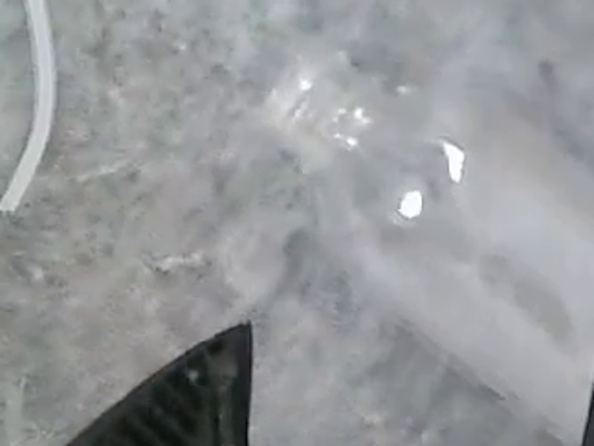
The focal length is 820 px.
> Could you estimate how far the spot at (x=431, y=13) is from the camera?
153 millimeters
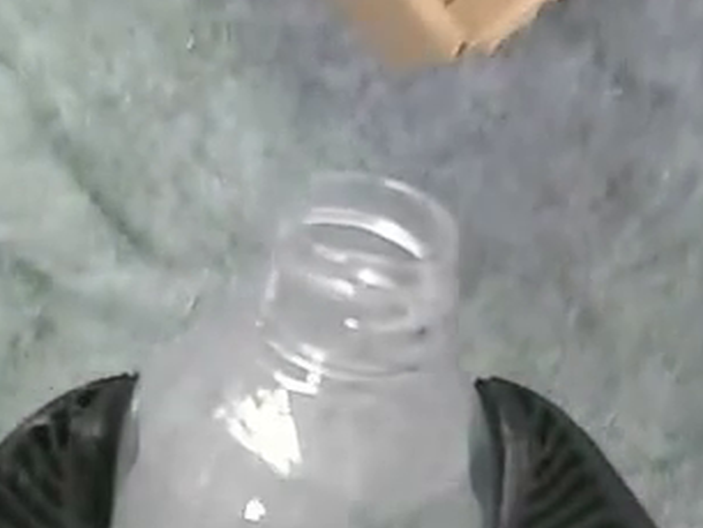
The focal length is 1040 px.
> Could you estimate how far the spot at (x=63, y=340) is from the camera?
217 millimeters
